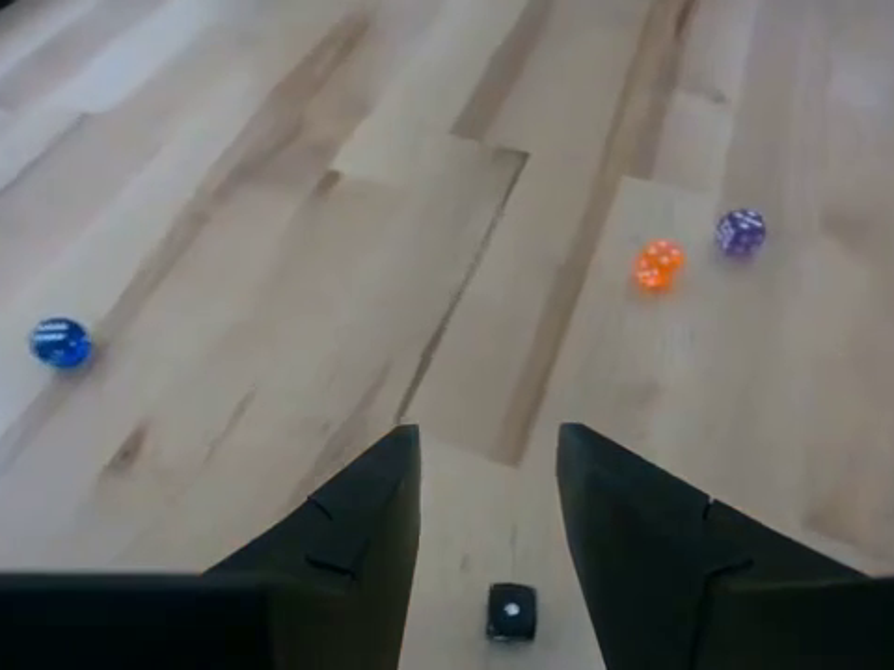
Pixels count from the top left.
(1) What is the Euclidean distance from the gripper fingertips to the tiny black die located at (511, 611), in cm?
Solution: 7.6 cm
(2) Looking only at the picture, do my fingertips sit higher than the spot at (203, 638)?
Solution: yes
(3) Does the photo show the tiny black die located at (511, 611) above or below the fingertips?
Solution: below
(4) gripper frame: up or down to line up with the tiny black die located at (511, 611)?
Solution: down
